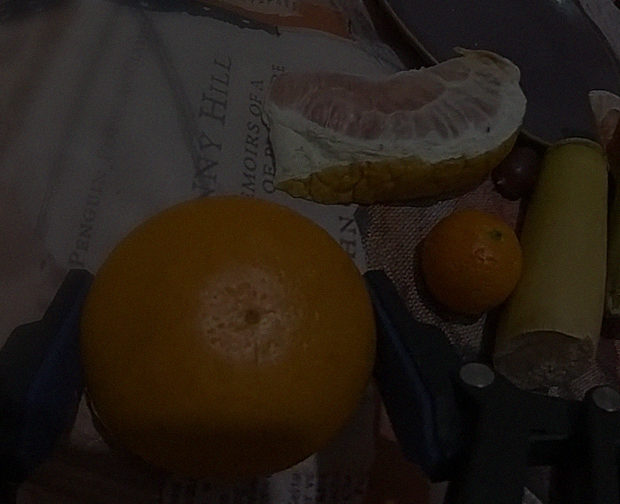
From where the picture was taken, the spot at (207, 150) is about 140 mm away.
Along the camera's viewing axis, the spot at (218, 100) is 149 mm out.
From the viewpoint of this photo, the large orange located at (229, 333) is 83 mm away.
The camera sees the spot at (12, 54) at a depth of 126 mm.
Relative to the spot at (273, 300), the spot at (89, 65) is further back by 45 mm.
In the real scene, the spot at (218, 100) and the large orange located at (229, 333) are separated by 94 mm, point to point.
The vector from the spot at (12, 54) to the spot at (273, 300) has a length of 122 mm.
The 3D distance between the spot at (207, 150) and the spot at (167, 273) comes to 64 mm.
